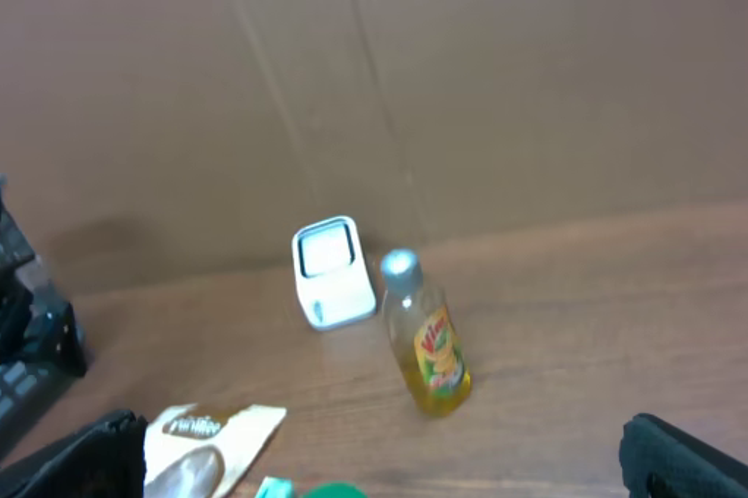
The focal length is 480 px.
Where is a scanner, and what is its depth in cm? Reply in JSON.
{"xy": [331, 273], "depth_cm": 58.5}
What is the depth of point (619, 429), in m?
0.380
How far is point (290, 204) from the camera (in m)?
0.713
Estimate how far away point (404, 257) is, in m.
0.375
